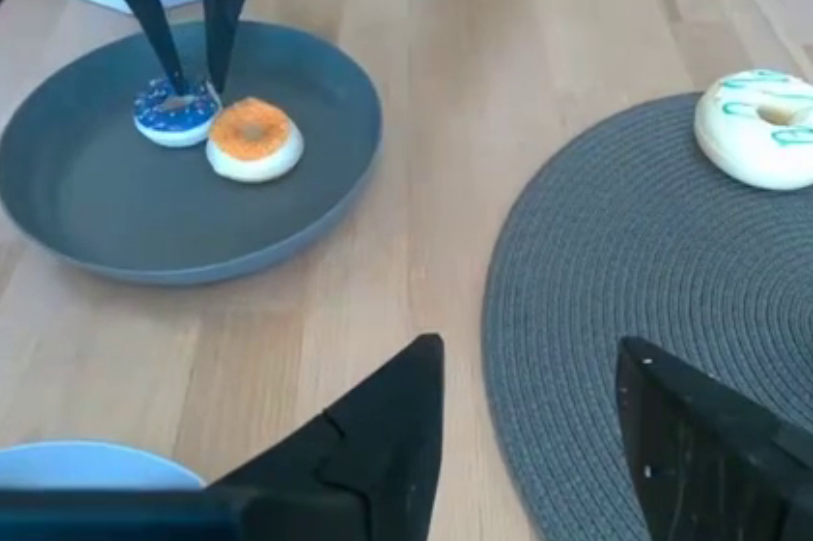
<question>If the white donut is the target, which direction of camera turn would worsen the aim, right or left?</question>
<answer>Left.</answer>
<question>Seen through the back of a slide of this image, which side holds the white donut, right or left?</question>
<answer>Left.</answer>
